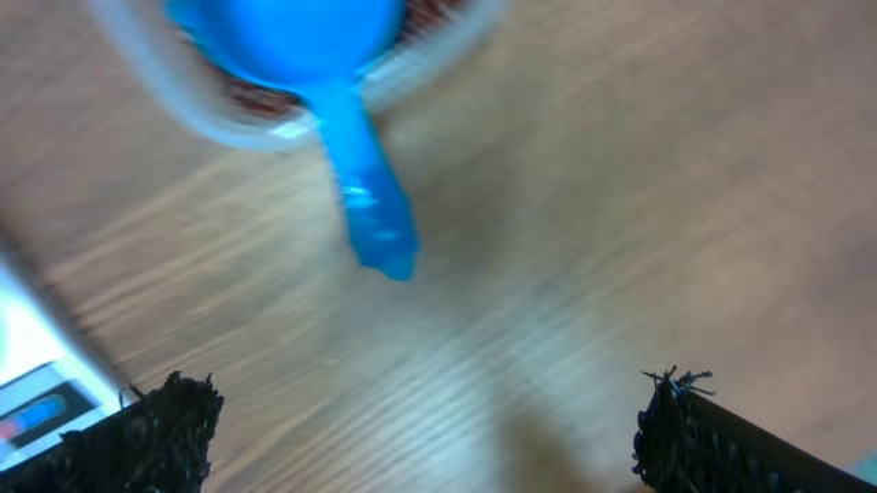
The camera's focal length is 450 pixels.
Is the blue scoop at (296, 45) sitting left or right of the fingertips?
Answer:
left
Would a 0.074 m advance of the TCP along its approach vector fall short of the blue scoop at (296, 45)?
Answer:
yep
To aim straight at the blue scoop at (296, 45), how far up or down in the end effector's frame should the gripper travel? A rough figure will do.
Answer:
0.07 m up
